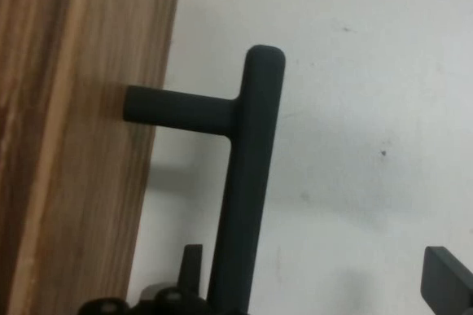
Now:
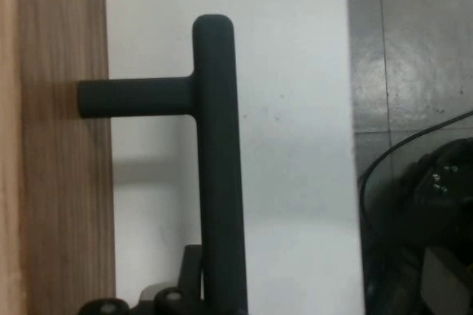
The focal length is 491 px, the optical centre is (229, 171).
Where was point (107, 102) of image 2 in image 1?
moved
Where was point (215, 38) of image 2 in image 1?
moved
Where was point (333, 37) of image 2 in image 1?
out of view
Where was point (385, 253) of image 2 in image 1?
out of view
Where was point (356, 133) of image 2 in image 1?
out of view
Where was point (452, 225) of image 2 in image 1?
out of view
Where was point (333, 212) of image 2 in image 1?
out of view
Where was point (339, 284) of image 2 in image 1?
out of view
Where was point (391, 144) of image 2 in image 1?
out of view
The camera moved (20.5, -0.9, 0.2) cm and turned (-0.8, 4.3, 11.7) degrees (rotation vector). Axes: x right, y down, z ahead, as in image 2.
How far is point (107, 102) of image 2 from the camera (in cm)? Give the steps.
In image 1: it moved, so can't triangulate
Depth by eye ~ 15.8 cm
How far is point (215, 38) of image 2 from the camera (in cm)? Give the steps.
In image 1: it moved, so can't triangulate
Depth by eye ~ 15.3 cm
